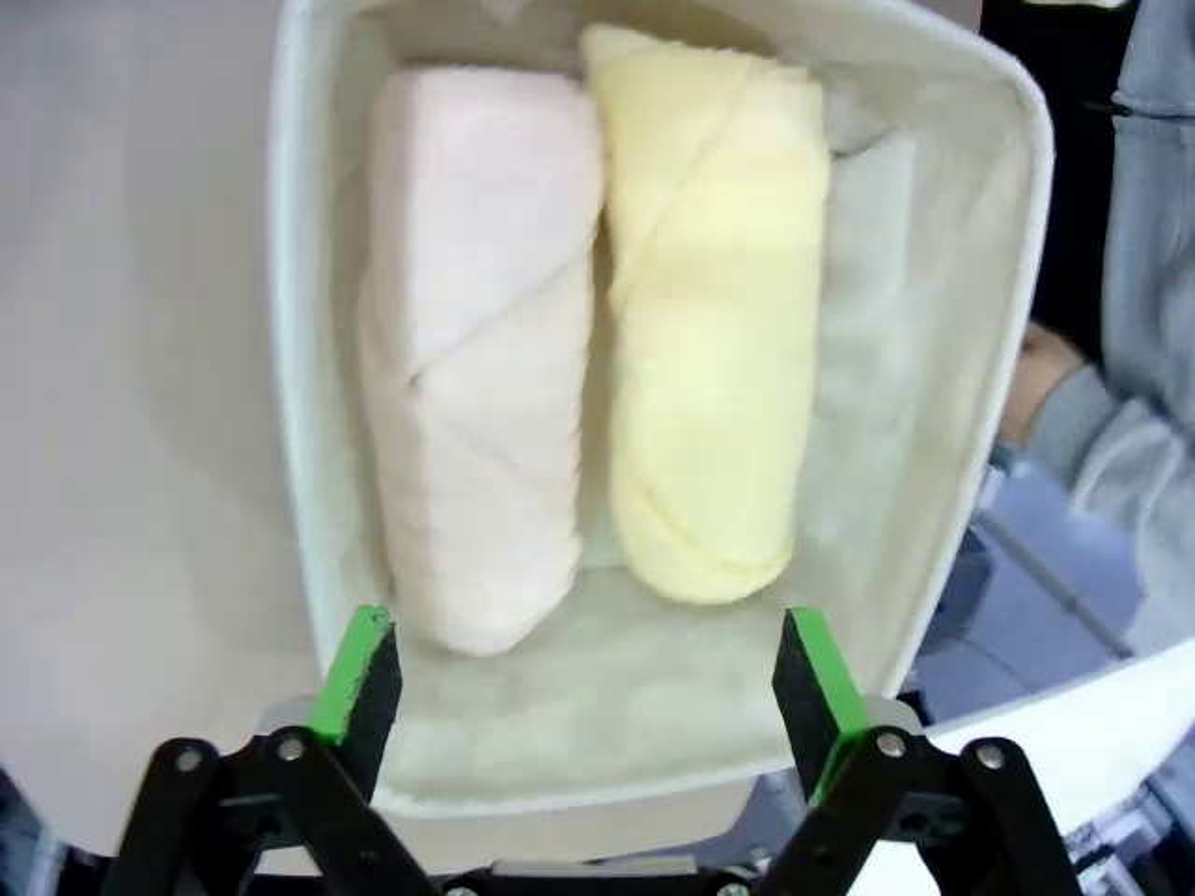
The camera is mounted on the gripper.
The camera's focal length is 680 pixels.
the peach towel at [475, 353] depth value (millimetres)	199
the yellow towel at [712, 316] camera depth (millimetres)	217
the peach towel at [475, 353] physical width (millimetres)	74
